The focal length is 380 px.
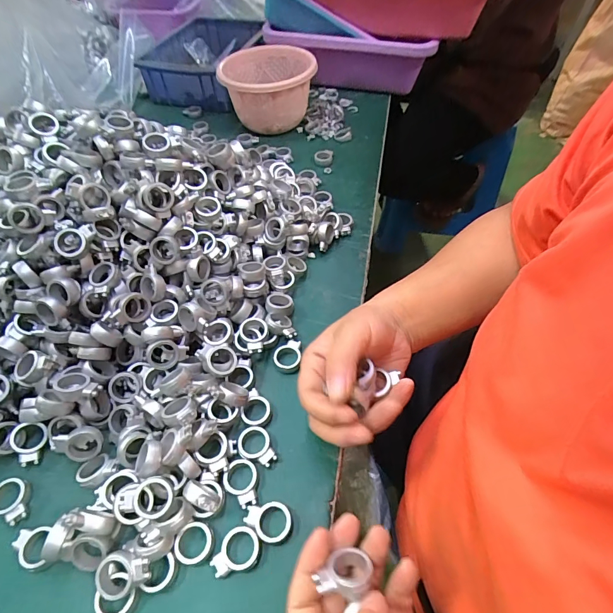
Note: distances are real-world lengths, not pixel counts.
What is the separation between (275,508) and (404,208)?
3.217ft

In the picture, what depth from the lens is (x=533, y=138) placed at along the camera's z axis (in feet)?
5.091

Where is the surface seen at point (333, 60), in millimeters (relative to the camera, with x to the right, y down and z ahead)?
(44, -398, 611)

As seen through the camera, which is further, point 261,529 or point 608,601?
point 261,529

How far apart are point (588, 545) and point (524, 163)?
5.772ft

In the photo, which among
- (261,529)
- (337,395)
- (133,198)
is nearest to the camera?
(337,395)

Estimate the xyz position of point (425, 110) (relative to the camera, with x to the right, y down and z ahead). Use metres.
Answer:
(0.269, -0.443, 0.849)

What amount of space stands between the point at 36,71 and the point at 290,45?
1.351 ft

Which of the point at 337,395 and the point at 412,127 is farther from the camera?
the point at 412,127

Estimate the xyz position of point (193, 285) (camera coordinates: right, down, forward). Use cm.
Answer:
(-11.1, -2.0, 36.7)

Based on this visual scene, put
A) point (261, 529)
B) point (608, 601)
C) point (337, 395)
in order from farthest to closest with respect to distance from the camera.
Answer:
point (261, 529) → point (337, 395) → point (608, 601)

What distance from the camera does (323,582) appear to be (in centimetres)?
21.0

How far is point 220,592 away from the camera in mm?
253

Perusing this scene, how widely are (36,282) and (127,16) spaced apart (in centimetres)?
70.4

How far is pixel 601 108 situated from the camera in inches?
8.25

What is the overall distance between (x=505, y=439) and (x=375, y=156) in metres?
0.446

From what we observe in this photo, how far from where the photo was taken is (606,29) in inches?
50.69

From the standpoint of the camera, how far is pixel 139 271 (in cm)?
35.7

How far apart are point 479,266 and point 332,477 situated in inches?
8.34

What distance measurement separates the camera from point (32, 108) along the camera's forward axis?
385mm

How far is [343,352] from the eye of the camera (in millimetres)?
254

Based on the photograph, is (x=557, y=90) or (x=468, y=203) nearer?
(x=468, y=203)

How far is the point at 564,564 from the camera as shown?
0.155 m
